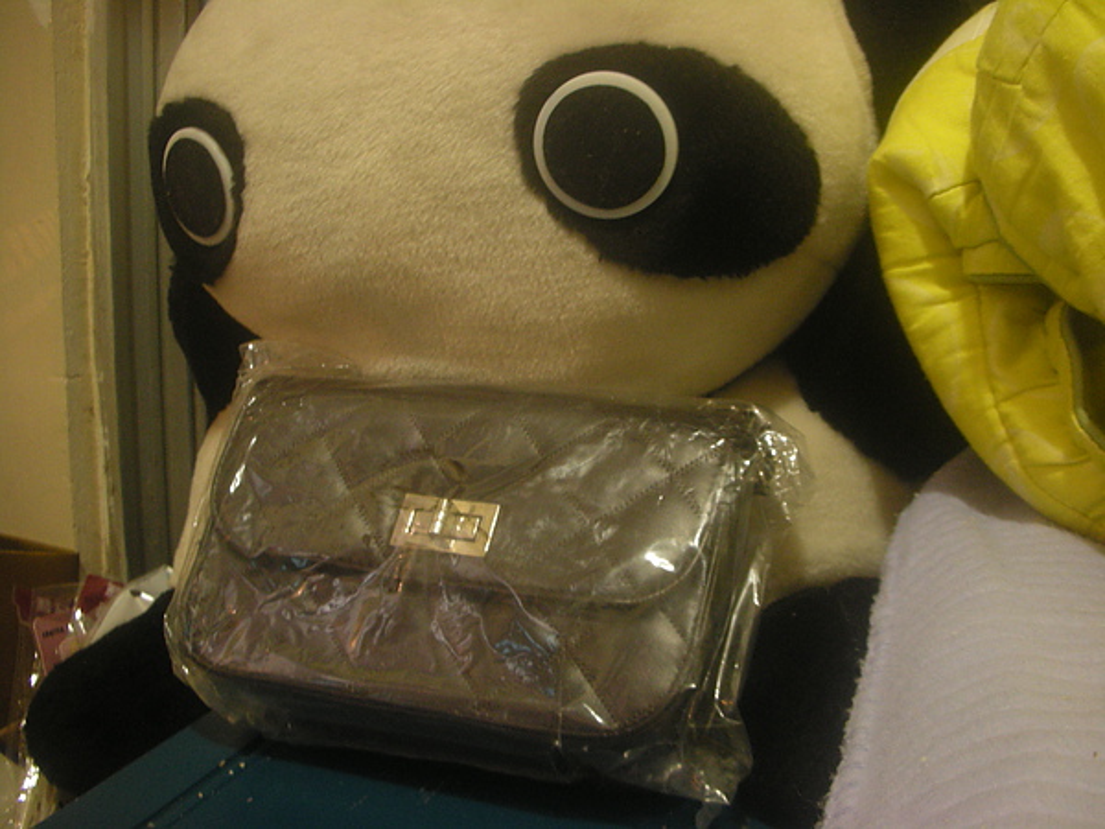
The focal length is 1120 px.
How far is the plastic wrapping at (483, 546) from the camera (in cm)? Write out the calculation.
Edge pixels: (193, 525), (760, 607)
True size ≈ 23.6 cm
Size in the image = √((760 − 193)² + (607 − 525)²) = 573 px
Distance = focal length × true size / size in the image = 1120 × 23.6 / 573 = 46.1 cm
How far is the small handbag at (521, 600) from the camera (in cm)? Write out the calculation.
Edge pixels: (196, 528), (762, 608)
True size ≈ 23.5 cm
Size in the image = √((762 − 196)² + (608 − 528)²) = 572 px
Distance = focal length × true size / size in the image = 1120 × 23.5 / 572 = 46.0 cm
